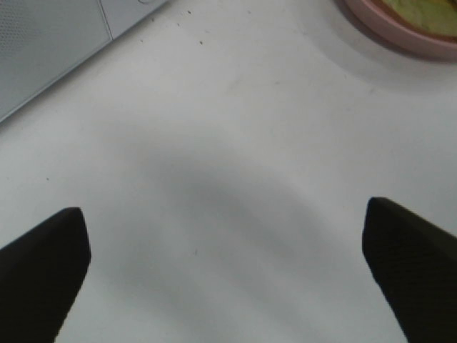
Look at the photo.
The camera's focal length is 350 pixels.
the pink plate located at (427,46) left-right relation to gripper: Right
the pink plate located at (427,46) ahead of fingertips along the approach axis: 0.200 m
